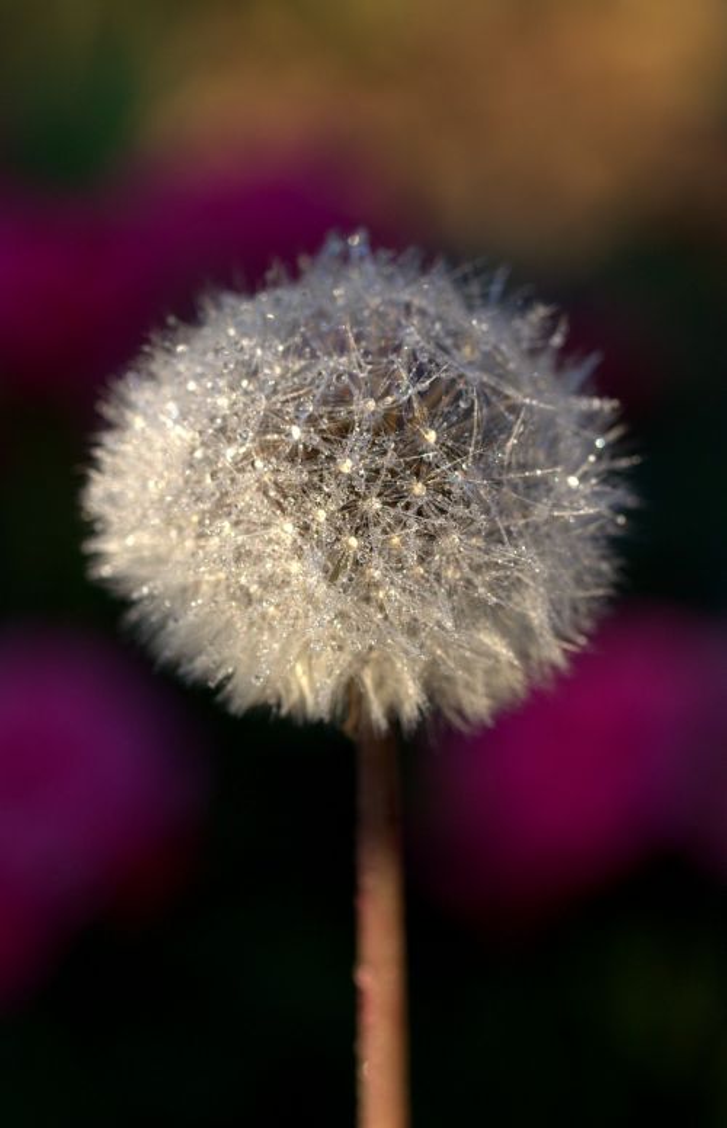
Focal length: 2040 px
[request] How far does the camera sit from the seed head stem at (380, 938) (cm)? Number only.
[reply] 15.2
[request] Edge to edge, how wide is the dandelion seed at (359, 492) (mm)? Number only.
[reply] 40
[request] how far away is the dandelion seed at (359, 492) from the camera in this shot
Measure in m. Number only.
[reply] 0.148
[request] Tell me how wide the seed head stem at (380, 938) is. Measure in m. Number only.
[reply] 0.003
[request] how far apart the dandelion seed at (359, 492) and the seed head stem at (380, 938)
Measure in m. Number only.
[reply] 0.034
